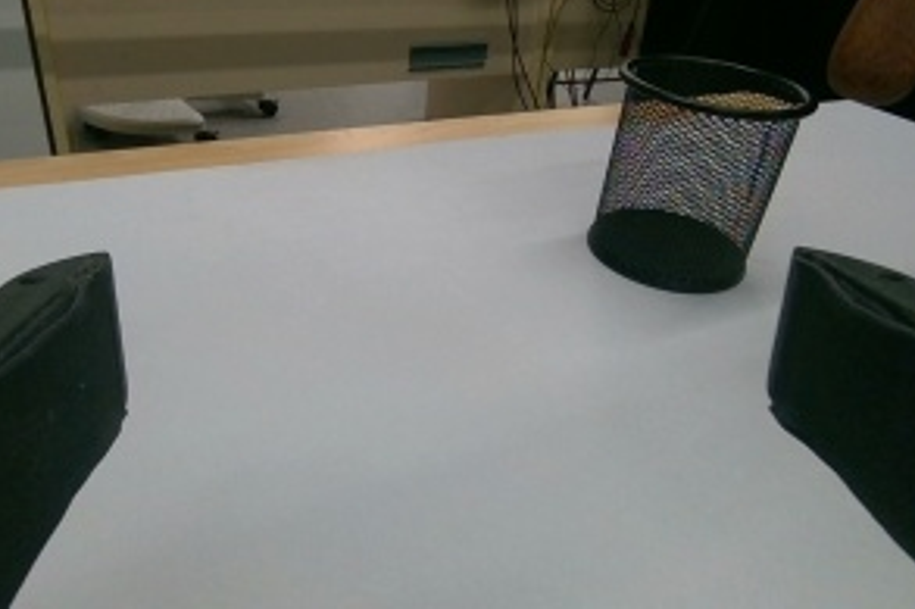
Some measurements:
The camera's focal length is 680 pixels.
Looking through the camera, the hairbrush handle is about 246 millimetres away.
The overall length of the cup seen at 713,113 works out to 123 millimetres.
